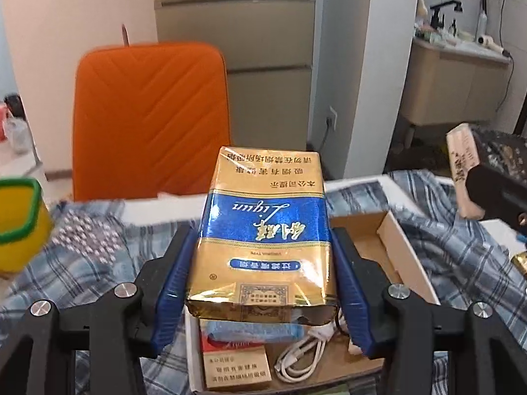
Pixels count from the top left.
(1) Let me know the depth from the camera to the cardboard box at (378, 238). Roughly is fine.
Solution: The camera is 36 centimeters from the cardboard box at (378, 238).
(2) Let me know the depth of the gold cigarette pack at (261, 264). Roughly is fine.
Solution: The camera is 10 centimeters from the gold cigarette pack at (261, 264).
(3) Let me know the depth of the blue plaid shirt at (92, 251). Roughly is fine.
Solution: The camera is 31 centimeters from the blue plaid shirt at (92, 251).
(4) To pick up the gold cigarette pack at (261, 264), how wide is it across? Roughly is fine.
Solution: About 5 centimeters.
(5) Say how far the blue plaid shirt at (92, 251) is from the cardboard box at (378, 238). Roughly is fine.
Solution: Around 36 centimeters.
